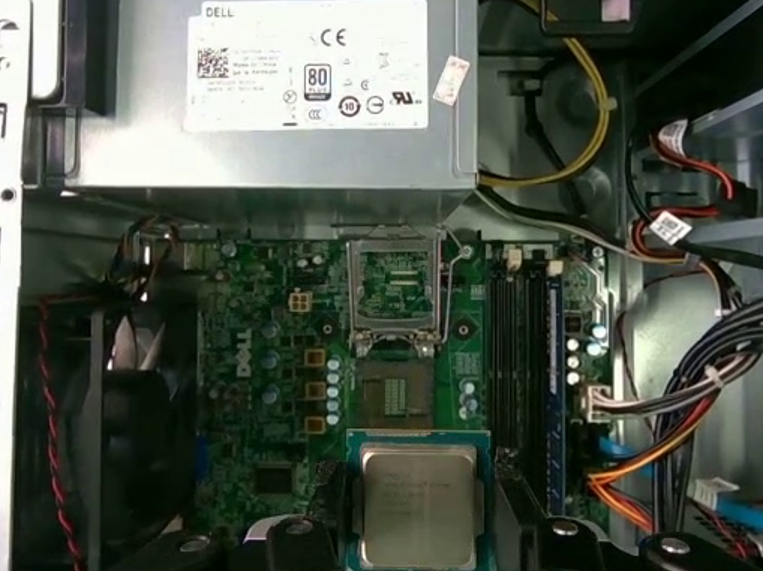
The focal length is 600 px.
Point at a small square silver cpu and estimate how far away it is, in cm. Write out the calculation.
Location: (420, 517)
Endpoints: (419, 568), (421, 445)
Size in pixels = √((421 − 419)² + (568 − 445)²) = 123 px
Physical size ≈ 3.2 cm
Depth = focal length × physical size / size in pixels = 600 × 3.2 / 123 = 15.6 cm
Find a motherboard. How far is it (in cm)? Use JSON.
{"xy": [393, 357], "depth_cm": 32.9}
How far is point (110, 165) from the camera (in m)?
0.192
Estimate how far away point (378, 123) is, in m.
0.191
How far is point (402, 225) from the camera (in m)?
0.332
